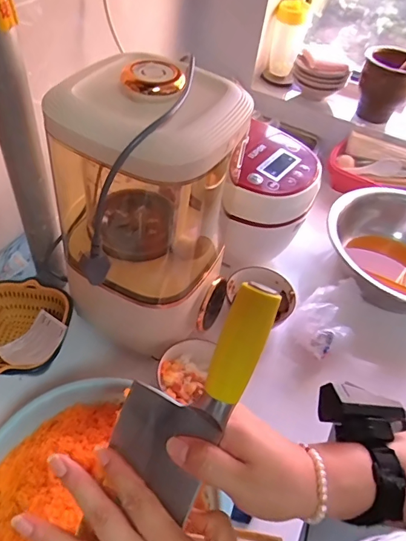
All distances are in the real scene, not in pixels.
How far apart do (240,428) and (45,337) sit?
1.266 feet

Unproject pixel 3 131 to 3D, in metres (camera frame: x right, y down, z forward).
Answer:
(-0.237, -0.165, 0.486)

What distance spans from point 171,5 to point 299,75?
37.8 centimetres

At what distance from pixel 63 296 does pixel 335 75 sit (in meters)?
0.86

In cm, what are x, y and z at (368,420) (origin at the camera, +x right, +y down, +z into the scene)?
(13.7, 12.5, 35.4)

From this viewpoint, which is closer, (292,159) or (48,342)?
(48,342)

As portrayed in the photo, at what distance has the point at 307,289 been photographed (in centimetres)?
79.9

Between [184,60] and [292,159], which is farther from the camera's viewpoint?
[292,159]

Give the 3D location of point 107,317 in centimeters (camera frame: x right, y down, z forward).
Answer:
(-15.0, 7.3, 64.8)

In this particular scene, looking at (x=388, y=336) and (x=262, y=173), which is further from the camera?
(x=388, y=336)

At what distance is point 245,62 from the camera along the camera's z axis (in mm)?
1093

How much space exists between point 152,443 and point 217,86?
1.246 ft

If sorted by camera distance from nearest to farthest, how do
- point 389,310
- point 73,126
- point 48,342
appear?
point 73,126 < point 48,342 < point 389,310

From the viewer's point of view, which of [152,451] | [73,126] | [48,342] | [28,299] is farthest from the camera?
[28,299]

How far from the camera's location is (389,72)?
3.199 ft

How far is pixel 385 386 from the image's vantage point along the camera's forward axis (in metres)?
0.86

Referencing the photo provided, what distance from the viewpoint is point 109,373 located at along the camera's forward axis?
0.66 m

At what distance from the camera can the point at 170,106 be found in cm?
42.1

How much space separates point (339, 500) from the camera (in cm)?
31.5

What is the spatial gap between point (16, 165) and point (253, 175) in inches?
13.50

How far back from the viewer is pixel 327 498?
0.31 meters

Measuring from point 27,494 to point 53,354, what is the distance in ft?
0.58

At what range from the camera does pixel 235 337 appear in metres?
0.29
